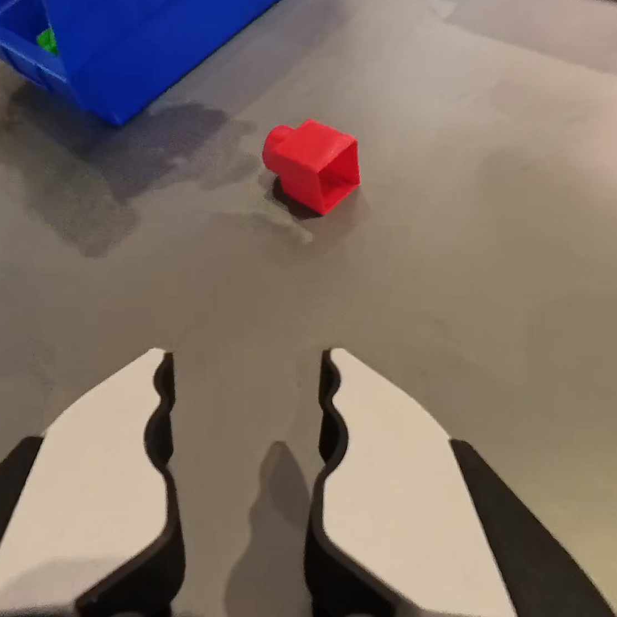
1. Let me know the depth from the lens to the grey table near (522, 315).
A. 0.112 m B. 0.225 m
B.
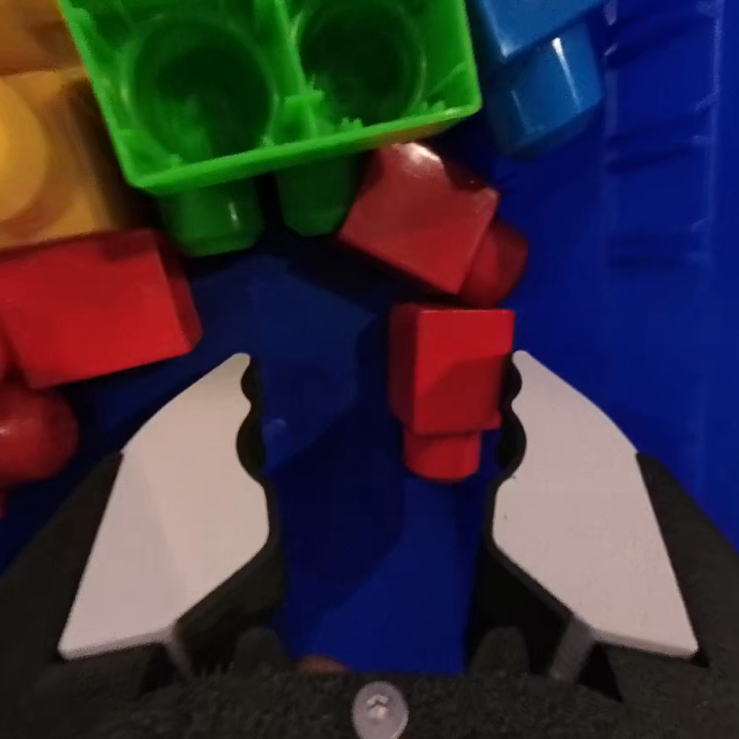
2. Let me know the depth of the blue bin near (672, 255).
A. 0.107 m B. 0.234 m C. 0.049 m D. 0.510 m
A.
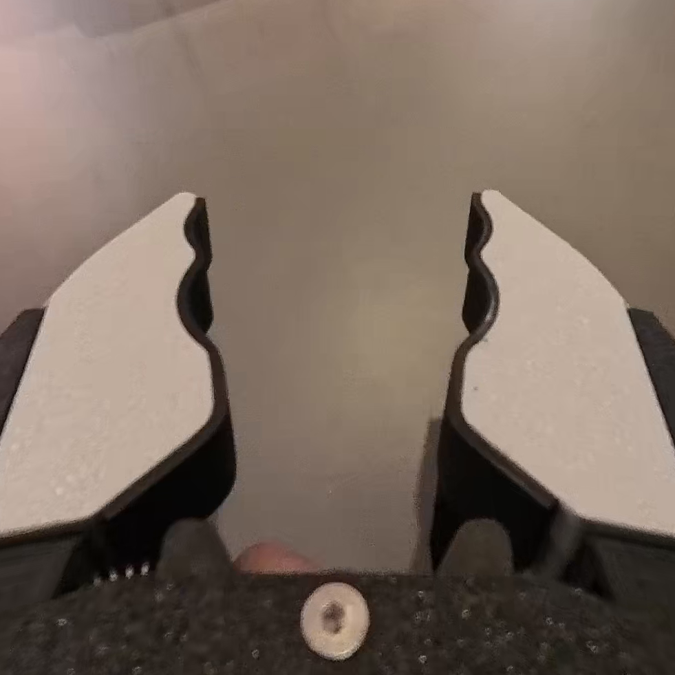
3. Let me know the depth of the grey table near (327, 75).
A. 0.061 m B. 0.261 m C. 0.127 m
B.
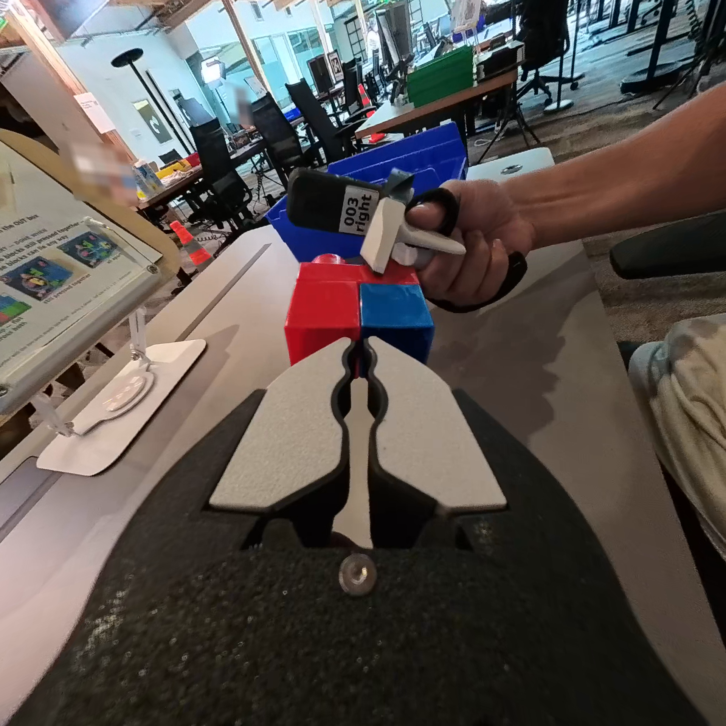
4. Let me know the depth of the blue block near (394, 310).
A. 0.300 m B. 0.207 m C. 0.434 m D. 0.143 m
D.
